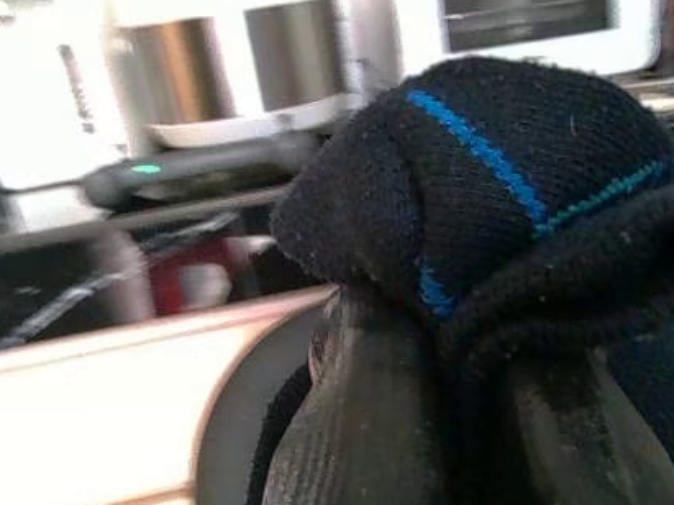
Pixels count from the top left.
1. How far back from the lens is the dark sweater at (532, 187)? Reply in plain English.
The dark sweater at (532, 187) is at a depth of 2.7 inches.
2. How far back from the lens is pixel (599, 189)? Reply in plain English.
Pixel (599, 189) is at a depth of 2.7 inches.
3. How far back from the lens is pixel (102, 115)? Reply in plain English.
Pixel (102, 115) is at a depth of 29.6 inches.
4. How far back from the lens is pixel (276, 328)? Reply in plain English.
Pixel (276, 328) is at a depth of 18.3 inches.
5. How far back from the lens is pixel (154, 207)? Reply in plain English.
Pixel (154, 207) is at a depth of 21.6 inches.
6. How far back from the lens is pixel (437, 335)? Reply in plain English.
Pixel (437, 335) is at a depth of 2.7 inches.
